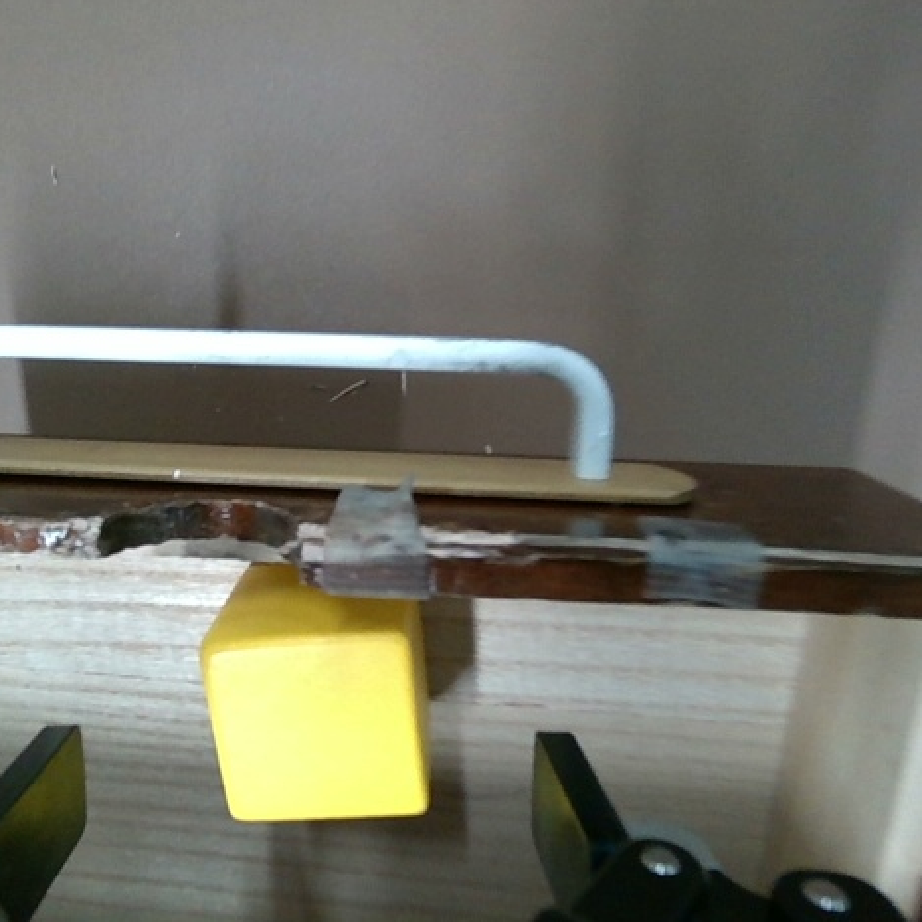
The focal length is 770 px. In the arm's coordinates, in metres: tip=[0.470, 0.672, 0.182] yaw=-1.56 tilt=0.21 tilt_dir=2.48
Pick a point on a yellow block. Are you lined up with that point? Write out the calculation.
Yellow block: pixel (315, 683)
Spot straight below the gripper: (334, 689)
Gap right in the image ≈ -0.004 m
Gap up in the image ≈ 0.002 m
Image right, in the arm's axes = (cos(yaw), sin(yaw)) = (cos(-1.56), sin(-1.56)) = (0.011, -1.000)
Image up, in the arm's axes = (-sin(yaw), cos(yaw)) = (1.000, 0.011)
Move = gap right × image right + gap up × image up = -0.004 × (0.011, -1.000) + 0.002 × (1.000, 0.011) = (0.002, 0.004) m
Goal = tip + move = (0.470, 0.672) + (0.002, 0.004) = (0.472, 0.676) m
Distance to move = √(0.002² + 0.004²) = 0.004 m
Lined up (within 0.02 m)? 0.004 < 0.02, so yes
